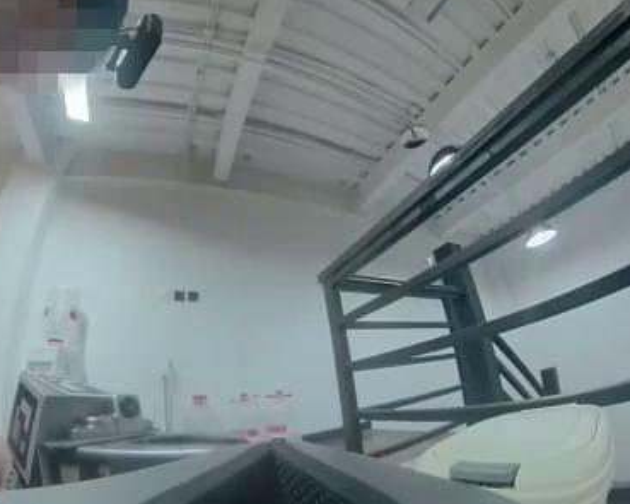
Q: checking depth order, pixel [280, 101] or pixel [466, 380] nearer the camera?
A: pixel [466, 380]
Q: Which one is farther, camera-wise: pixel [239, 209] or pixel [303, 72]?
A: pixel [239, 209]
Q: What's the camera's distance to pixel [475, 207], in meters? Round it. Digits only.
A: 4.8
